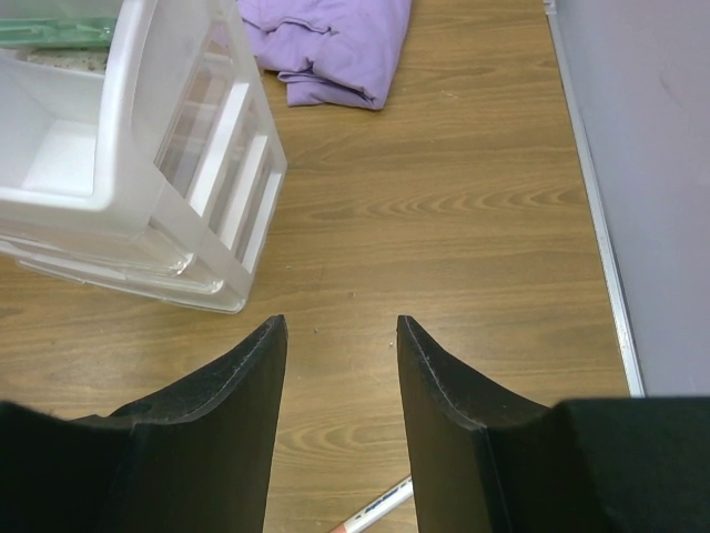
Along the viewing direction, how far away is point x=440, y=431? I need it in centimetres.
approximately 7.1cm
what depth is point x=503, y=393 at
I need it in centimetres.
approximately 8.3cm
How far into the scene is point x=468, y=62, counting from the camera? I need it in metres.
approximately 0.494m
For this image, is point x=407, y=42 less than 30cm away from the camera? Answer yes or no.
no
